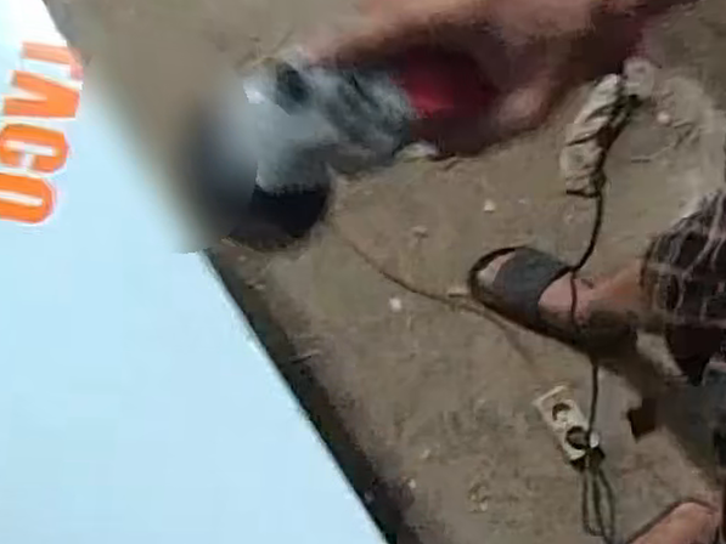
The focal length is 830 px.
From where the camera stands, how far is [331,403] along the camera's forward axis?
1.341 metres

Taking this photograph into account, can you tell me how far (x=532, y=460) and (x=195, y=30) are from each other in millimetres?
957

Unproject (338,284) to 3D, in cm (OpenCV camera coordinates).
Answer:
(-3.7, 2.1, 136.5)

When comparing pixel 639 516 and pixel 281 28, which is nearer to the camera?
pixel 639 516

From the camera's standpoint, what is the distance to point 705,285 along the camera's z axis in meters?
0.579

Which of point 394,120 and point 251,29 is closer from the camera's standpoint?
point 394,120

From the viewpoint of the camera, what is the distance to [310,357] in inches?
53.44

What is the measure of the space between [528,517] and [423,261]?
0.444m

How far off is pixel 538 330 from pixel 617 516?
0.319 m

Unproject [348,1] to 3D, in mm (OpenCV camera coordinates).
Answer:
(-25, -529, 1655)

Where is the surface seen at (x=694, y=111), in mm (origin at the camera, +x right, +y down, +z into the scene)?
(563, -273, 1368)

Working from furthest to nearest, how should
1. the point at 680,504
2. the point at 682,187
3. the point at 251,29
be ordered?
the point at 251,29 → the point at 682,187 → the point at 680,504

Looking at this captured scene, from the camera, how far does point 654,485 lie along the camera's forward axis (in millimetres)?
1271

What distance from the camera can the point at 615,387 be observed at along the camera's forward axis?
1.300 m

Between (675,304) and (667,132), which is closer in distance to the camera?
(675,304)

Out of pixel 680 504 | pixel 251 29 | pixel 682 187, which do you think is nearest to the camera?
pixel 680 504

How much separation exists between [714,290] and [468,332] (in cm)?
80.1

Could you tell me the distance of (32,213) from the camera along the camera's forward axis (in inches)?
19.22

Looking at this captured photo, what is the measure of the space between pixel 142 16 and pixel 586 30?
1.236 meters

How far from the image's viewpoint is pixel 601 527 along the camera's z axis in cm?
126.3

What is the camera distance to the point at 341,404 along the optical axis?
4.405 feet

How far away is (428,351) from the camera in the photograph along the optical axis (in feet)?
4.488

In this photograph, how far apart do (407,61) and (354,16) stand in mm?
1341
